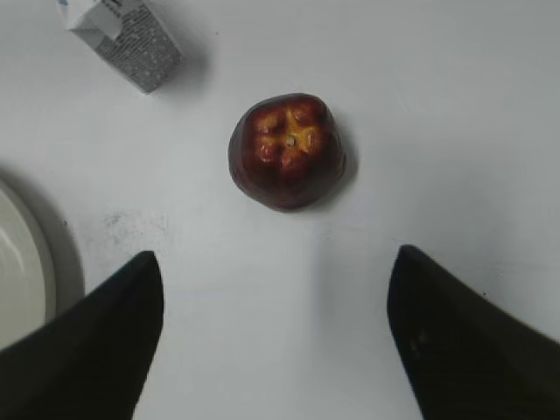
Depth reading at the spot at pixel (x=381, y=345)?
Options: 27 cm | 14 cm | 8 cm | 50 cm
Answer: 27 cm
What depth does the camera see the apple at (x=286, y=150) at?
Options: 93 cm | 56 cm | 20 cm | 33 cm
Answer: 20 cm
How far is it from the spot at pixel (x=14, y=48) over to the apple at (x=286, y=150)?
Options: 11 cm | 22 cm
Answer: 22 cm
